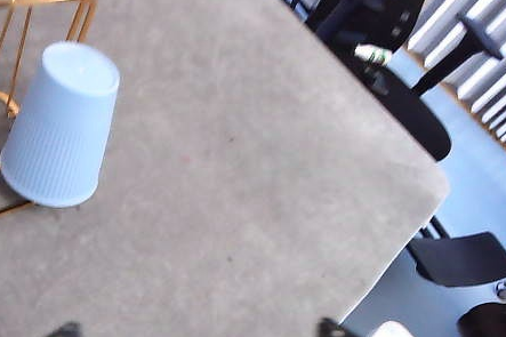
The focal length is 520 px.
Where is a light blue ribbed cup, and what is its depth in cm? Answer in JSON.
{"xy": [50, 158], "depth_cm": 39.7}
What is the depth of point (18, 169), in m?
0.413
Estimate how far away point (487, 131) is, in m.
3.211
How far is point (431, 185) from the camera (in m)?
0.826
